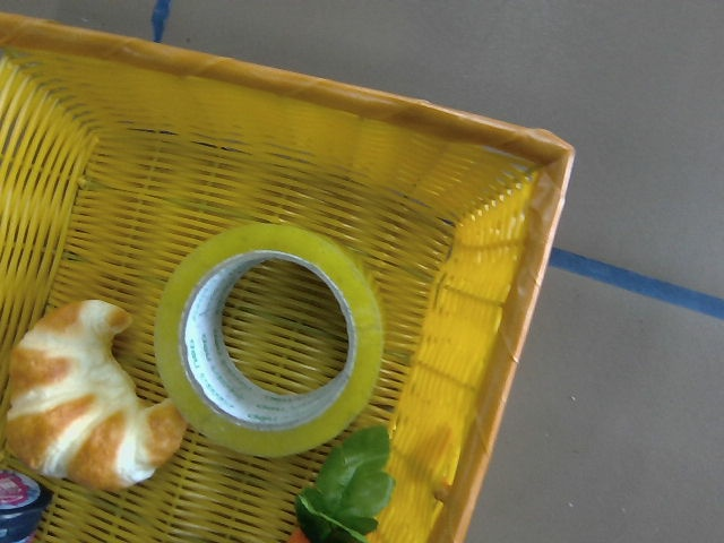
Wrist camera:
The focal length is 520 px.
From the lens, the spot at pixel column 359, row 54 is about 294 millimeters away.
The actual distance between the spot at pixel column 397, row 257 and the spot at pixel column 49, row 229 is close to 199 millimeters.
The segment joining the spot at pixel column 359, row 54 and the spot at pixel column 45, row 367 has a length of 234 millimeters.
